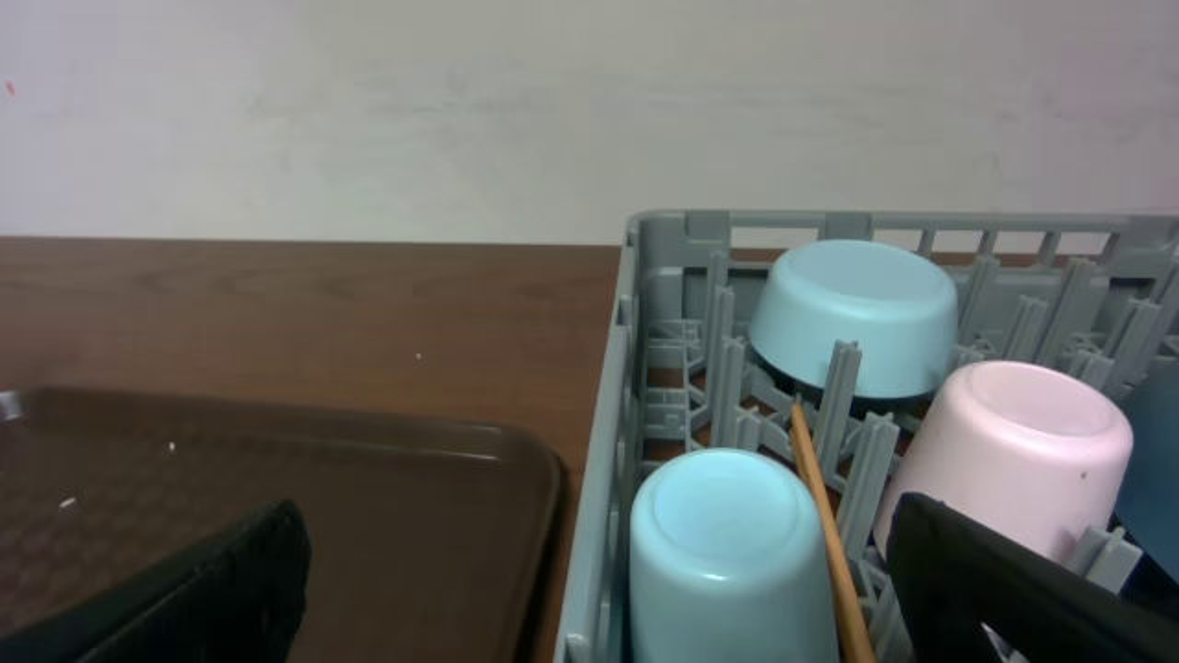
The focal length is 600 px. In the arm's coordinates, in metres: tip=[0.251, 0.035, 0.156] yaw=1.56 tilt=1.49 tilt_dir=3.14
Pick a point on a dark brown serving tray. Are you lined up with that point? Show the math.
Dark brown serving tray: pixel (424, 494)
Spot straight below the gripper: below the picture
Offset right in the picture ≈ -0.098 m
Offset up in the picture ≈ 0.173 m
Picture right, in the arm's axes = (cos(yaw), sin(yaw)) = (cos(1.56), sin(1.56)) = (0.011, 1.000)
Picture up, in the arm's axes = (-sin(yaw), cos(yaw)) = (-1.000, 0.011)
Move = offset right × picture right + offset up × picture up = -0.098 × (0.011, 1.000) + 0.173 × (-1.000, 0.011) = (-0.174, -0.096) m
Target = tip + move = (0.251, 0.035) + (-0.174, -0.096) = (0.077, -0.061) m
Distance to move = √((-0.174)² + (-0.096)²) = 0.199 m
Lined up (within 0.02 m)? 0.199 ≥ 0.02, so no
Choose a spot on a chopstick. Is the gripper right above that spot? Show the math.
Chopstick: pixel (850, 617)
Spot straight below the gripper: below the picture
Offset right in the picture ≈ 0.094 m
Offset up in the picture ≈ 0.083 m
Picture right, in the arm's axes = (cos(yaw), sin(yaw)) = (cos(1.56), sin(1.56)) = (0.011, 1.000)
Picture up, in the arm's axes = (-sin(yaw), cos(yaw)) = (-1.000, 0.011)
Move = offset right × picture right + offset up × picture up = 0.094 × (0.011, 1.000) + 0.083 × (-1.000, 0.011) = (-0.082, 0.095) m
Target = tip + move = (0.251, 0.035) + (-0.082, 0.095) = (0.169, 0.130) m
Distance to move = √((-0.082)² + 0.095²) = 0.125 m
Lined up (within 0.02 m)? 0.125 ≥ 0.02, so no
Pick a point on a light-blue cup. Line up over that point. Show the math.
Light-blue cup: pixel (853, 291)
Spot straight below the gripper: below the picture
Offset right in the picture ≈ 0.135 m
Offset up in the picture ≈ 0.218 m
Picture right, in the arm's axes = (cos(yaw), sin(yaw)) = (cos(1.56), sin(1.56)) = (0.011, 1.000)
Picture up, in the arm's axes = (-sin(yaw), cos(yaw)) = (-1.000, 0.011)
Move = offset right × picture right + offset up × picture up = 0.135 × (0.011, 1.000) + 0.218 × (-1.000, 0.011) = (-0.217, 0.137) m
Target = tip + move = (0.251, 0.035) + (-0.217, 0.137) = (0.034, 0.172) m
Distance to move = √((-0.217)² + 0.137²) = 0.257 m
Lined up before the move (within 0.02 m)? 0.257 ≥ 0.02, so no
